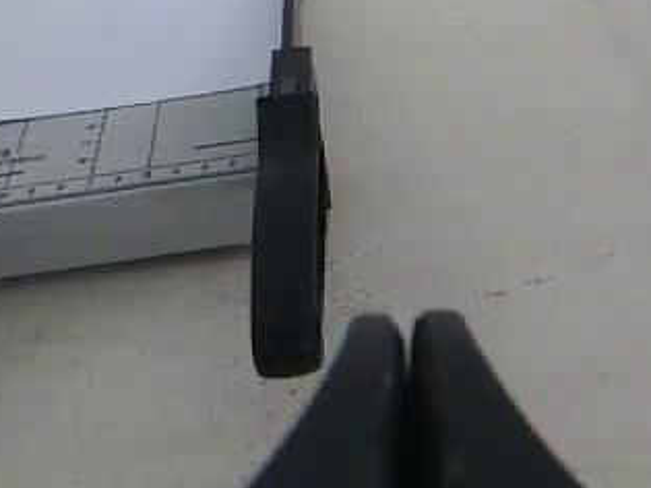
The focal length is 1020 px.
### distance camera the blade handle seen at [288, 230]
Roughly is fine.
29 centimeters.

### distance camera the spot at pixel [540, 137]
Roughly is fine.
40 centimeters.

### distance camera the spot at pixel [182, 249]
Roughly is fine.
38 centimeters.

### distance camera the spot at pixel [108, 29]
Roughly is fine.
44 centimeters.

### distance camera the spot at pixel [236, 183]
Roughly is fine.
36 centimeters.

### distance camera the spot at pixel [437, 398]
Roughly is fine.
10 centimeters.

